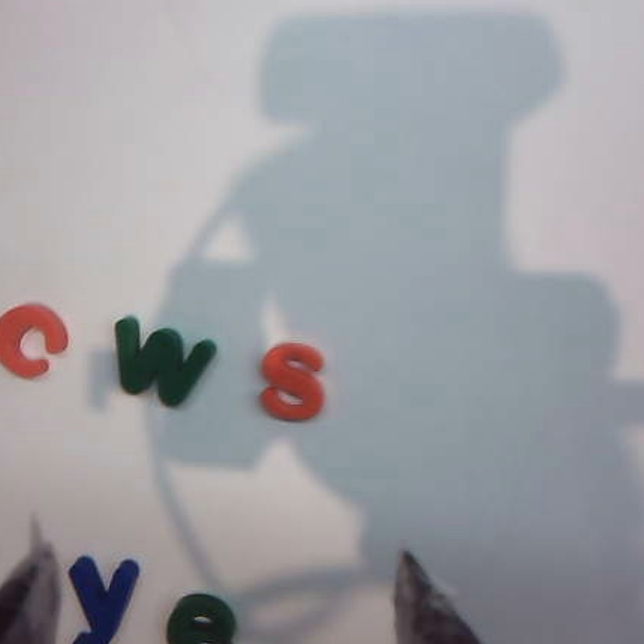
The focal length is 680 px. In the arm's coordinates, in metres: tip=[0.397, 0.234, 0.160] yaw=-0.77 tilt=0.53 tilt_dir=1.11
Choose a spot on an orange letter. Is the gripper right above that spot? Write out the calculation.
Orange letter: at (286, 378)
Spot straight below the gripper: (331, 398)
Error right in the image ≈ -0.013 m
Error up in the image ≈ 0.007 m
Image right, in the arm's axes = (cos(yaw), sin(yaw)) = (cos(-0.77), sin(-0.77)) = (0.718, -0.696)
Image up, in the arm's axes = (-sin(yaw), cos(yaw)) = (0.696, 0.718)
Move = error right × image right + error up × image up = -0.013 × (0.718, -0.696) + 0.007 × (0.696, 0.718) = (-0.004, 0.014) m
Goal = tip + move = (0.397, 0.234) + (-0.004, 0.014) = (0.393, 0.248) m
Distance to move = √((-0.004)² + 0.014²) = 0.015 m
Lined up (within 0.02 m)? 0.015 < 0.02, so yes
